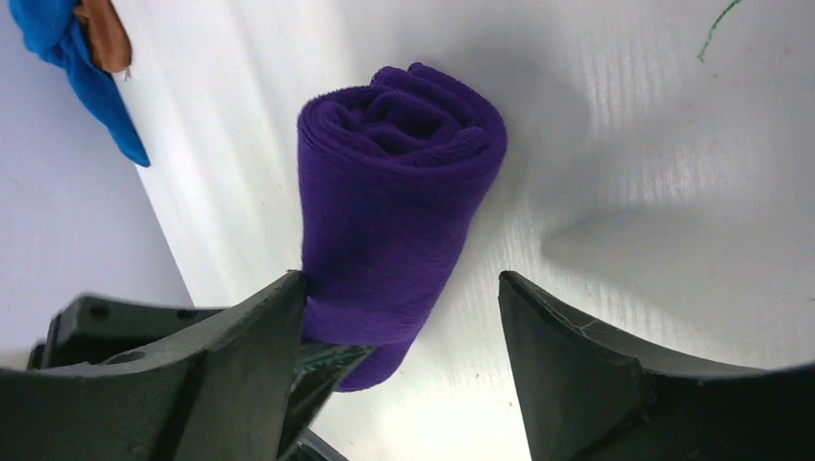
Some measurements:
Could a parallel gripper set to 40 millimetres close around the dark purple towel at (403, 148)? Answer: No.
length the dark purple towel at (403, 148) please
Don't use digits. Answer: One hundred twenty millimetres.
depth of the dark purple towel at (403, 148)
Don't use digits. Answer: One hundred twenty-two millimetres.
